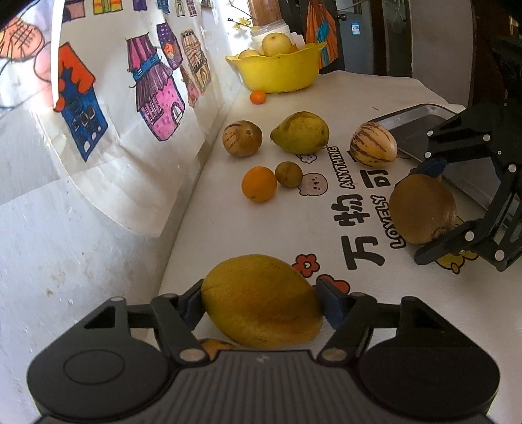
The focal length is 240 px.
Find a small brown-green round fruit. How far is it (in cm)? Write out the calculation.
Location: (288, 174)
Endpoints: (274, 174), (302, 174)
Size in the image = 302 − 274 = 28 px
Real size ≈ 2.9 cm
Depth = focal length × real size ÷ size in the image = 240 × 2.9 ÷ 28 = 24.9 cm
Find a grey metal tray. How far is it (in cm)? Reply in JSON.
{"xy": [421, 127], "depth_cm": 29.3}
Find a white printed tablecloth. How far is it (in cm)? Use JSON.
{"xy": [294, 221], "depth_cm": 21.7}
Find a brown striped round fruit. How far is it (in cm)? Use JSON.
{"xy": [241, 138], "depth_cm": 28.4}
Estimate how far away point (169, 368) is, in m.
0.052
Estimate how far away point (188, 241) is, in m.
0.221
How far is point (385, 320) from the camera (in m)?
0.085
